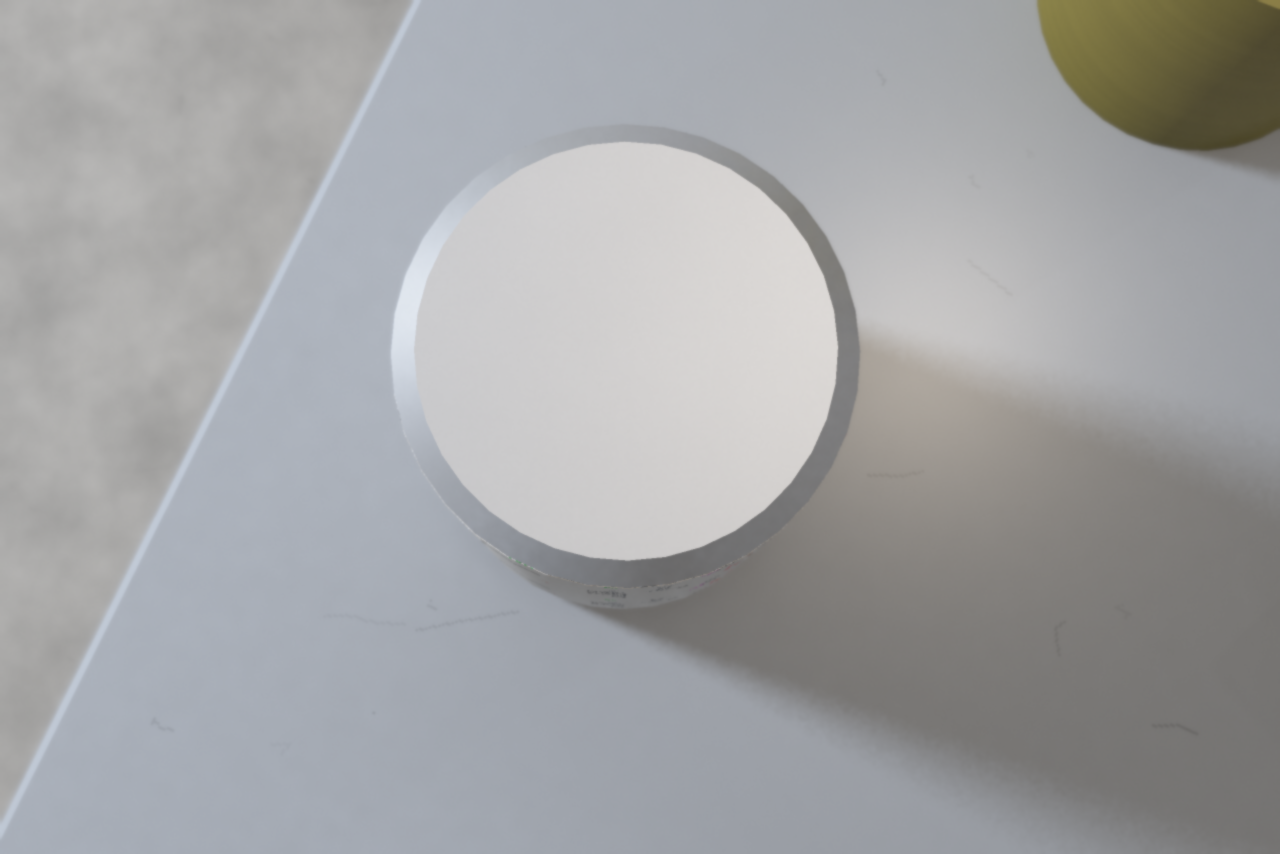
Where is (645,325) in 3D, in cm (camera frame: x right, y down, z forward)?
(0.1, -1.6, 30.8)

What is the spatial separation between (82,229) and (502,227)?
1.067 m

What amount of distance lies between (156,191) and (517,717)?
97.9 cm

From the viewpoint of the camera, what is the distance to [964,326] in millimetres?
421

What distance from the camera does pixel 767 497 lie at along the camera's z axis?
12.01 inches

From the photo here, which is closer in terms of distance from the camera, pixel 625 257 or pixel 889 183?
pixel 625 257

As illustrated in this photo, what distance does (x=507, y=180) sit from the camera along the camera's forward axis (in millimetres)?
311

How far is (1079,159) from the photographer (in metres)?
0.426

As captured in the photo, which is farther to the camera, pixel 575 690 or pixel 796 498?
pixel 575 690

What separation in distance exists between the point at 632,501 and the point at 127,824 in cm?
16.1

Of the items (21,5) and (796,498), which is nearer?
(796,498)

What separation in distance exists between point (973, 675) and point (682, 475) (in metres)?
0.131

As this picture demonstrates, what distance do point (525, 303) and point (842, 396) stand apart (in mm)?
52

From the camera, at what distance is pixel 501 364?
307 millimetres

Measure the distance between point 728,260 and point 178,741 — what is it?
0.566 feet

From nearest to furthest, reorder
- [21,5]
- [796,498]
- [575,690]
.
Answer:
[796,498] < [575,690] < [21,5]

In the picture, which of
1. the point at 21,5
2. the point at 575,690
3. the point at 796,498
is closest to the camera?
the point at 796,498

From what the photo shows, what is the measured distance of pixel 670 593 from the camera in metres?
0.353

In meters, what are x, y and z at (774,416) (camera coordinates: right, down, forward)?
(0.021, -0.002, 0.307)

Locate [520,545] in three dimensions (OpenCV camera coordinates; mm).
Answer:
(-18, 18, 305)

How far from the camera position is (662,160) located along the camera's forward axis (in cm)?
31.1

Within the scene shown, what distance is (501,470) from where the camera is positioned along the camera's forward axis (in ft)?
1.000

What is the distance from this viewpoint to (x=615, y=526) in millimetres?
304
